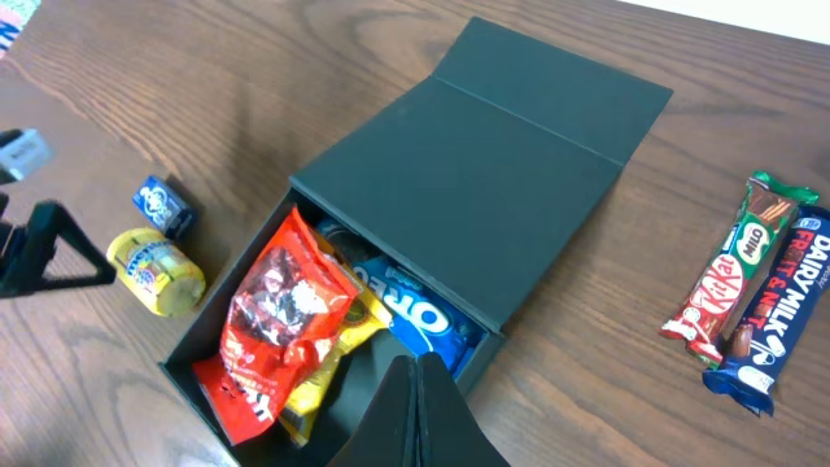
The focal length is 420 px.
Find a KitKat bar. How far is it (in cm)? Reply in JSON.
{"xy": [770, 203], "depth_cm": 28.2}
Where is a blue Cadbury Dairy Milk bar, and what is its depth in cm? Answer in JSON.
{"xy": [780, 310], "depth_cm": 26.4}
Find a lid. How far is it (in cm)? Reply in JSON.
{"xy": [468, 180], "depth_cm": 33.0}
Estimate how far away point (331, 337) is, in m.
0.320
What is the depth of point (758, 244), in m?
0.278
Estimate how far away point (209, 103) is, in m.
0.509
